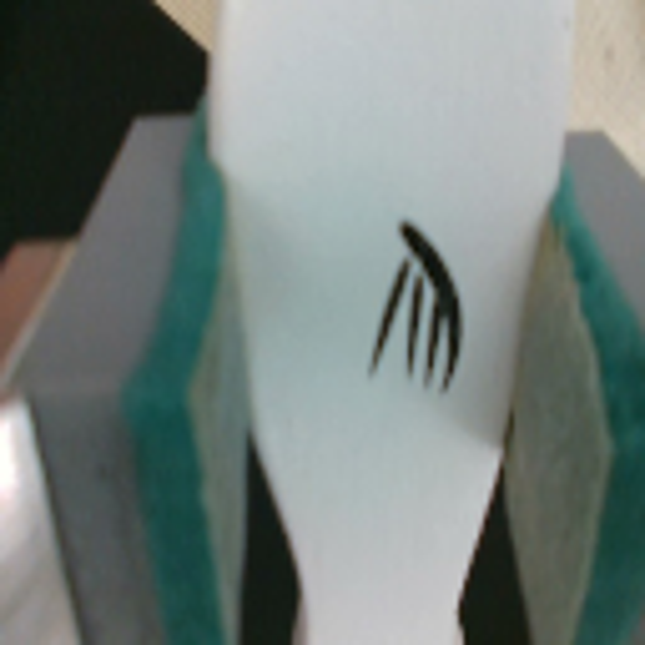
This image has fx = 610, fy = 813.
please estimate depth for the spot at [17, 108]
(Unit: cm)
22.7
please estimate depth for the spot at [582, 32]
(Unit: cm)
22.9
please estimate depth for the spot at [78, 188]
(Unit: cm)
23.5
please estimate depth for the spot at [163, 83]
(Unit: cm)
22.7
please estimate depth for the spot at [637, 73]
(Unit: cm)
23.4
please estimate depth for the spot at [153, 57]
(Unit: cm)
22.4
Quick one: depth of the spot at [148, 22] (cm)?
22.0
